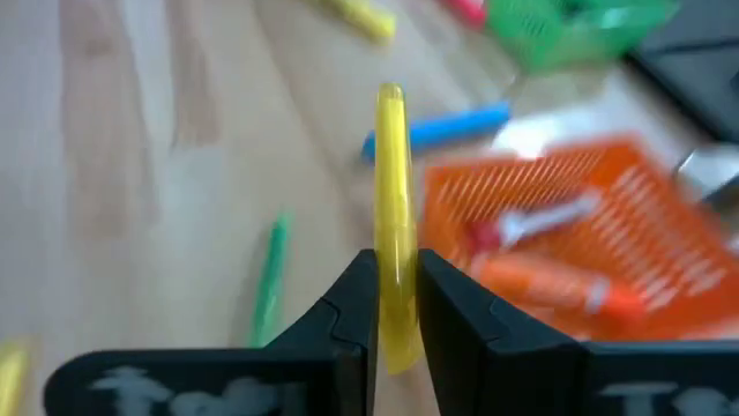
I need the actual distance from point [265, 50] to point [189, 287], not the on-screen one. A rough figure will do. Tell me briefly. That's roughly 0.19 m.
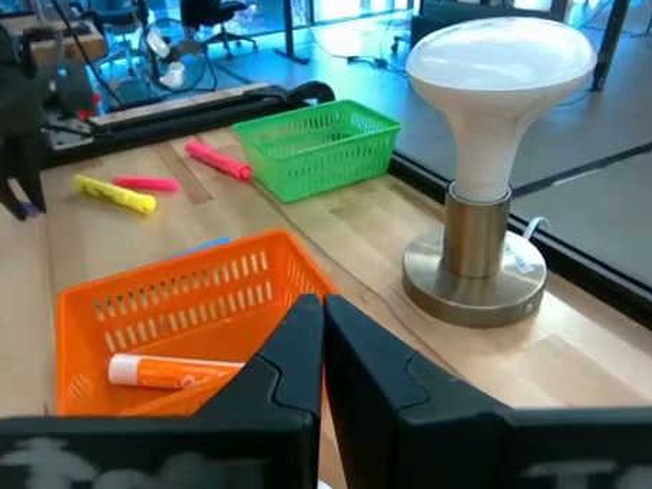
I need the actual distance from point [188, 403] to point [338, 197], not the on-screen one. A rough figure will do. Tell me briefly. That's roughly 0.30 m.
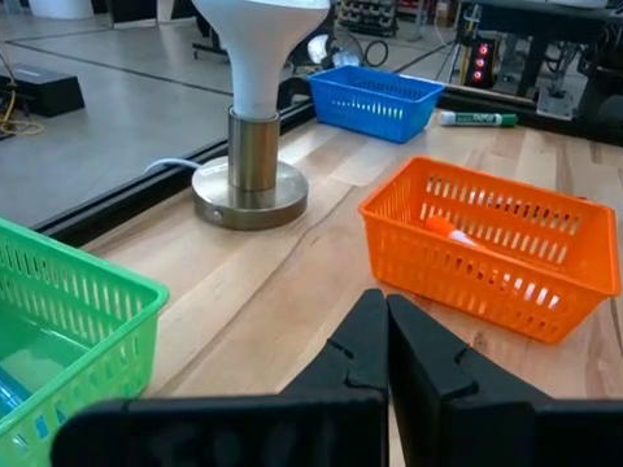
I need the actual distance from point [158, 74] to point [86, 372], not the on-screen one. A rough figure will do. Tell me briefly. That's roughly 3.96 m.
